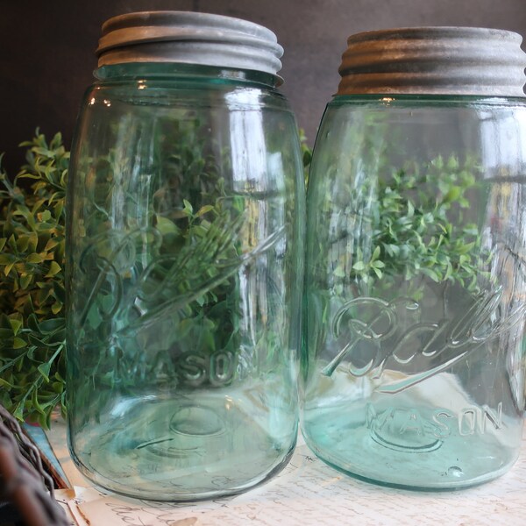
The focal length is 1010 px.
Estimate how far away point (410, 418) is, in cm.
53.5
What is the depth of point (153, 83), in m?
0.47
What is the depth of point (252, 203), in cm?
48.6
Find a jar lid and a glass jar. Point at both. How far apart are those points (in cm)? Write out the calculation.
Jar lid: at (188, 41), depth ~ 45.3 cm
Glass jar: at (185, 260), depth ~ 49.1 cm
Gap in the image plane ~ 9.8 cm
Depth gap = 49.1 - 45.3 = 3.8 cm
Distance = sqrt(gap in the image plane**2 + depth gap**2) = sqrt(9.8**2 + 3.8**2) = 10.5 cm
